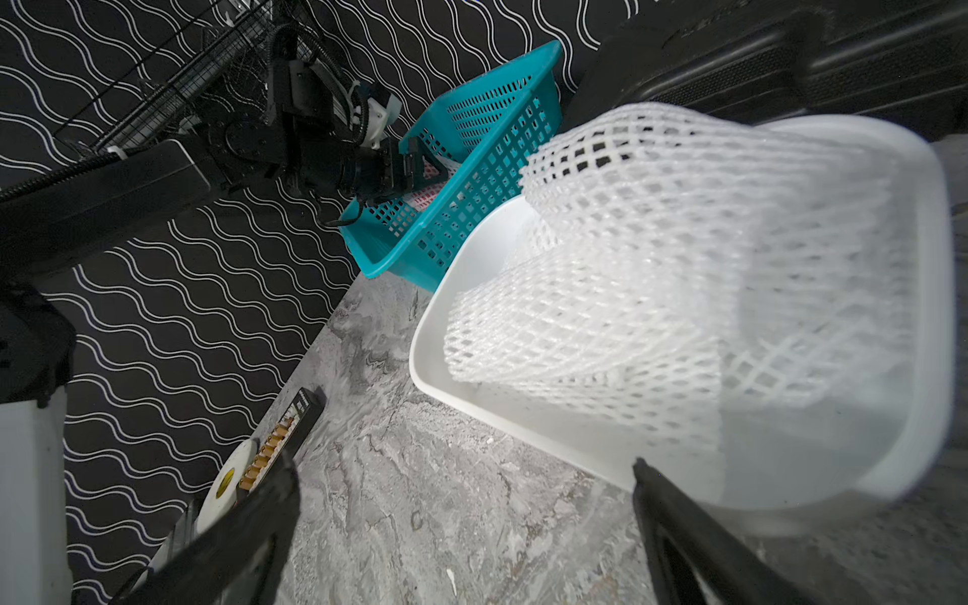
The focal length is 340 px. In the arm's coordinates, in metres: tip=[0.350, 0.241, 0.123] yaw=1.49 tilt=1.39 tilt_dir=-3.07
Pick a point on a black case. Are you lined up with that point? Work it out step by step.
Black case: at (751, 61)
Where the gripper would land if it went straight down: (629, 579)
Offset right in the picture ~ 0.172 m
Offset up in the picture ~ 0.198 m
Picture right, in the arm's axes = (cos(yaw), sin(yaw)) = (cos(1.49), sin(1.49)) = (0.081, 0.997)
Picture up, in the arm's axes = (-sin(yaw), cos(yaw)) = (-0.997, 0.081)
Move = offset right * picture right + offset up * picture up = 0.172 * (0.081, 0.997) + 0.198 * (-0.997, 0.081) = (-0.183, 0.188) m
New position = tip + move = (0.350, 0.241) + (-0.183, 0.188) = (0.167, 0.429) m
Distance to move = sqrt((-0.183)**2 + 0.188**2) = 0.262 m
Lined up (within 0.02 m)? 0.262 >= 0.02, so no
